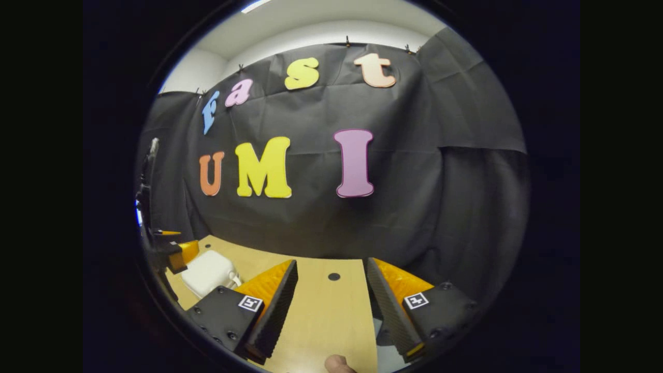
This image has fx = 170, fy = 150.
Estimate the camera's range to the spot at pixel 352,85. Measure in m. 0.63
Quick one: how much further out is the spot at pixel 200,185 than the spot at pixel 322,174? Measure in m. 0.19
Tell me the distance from the viewpoint to the spot at pixel 406,150. Measure in m. 0.69
I'm checking: the spot at pixel 429,271 further than 0.4 meters from the camera? yes
Depth to the spot at pixel 422,99, please. Measure in m. 0.63
Can you tell how far the spot at pixel 470,215 is from the camera? Measure in m. 0.57
How far is it from the spot at pixel 470,215 over to the spot at pixel 422,99? Measure in m. 0.68
Distance, the spot at pixel 429,271 to the spot at pixel 352,85? Measure in m. 1.21
